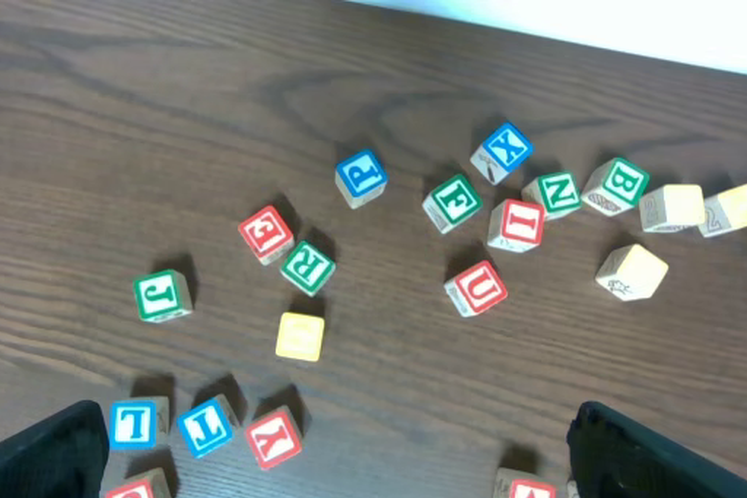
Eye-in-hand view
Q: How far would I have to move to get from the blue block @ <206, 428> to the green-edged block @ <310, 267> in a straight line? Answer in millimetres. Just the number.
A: 130
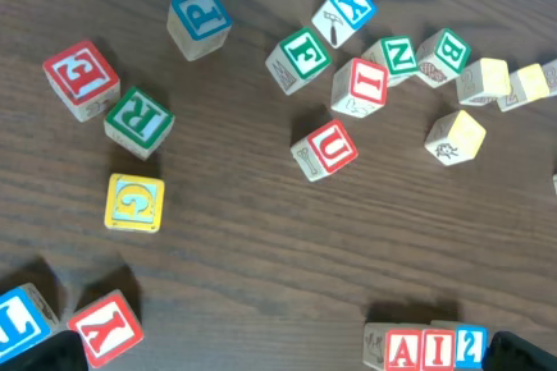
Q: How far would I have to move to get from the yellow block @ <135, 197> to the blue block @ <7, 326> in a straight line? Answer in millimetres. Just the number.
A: 91
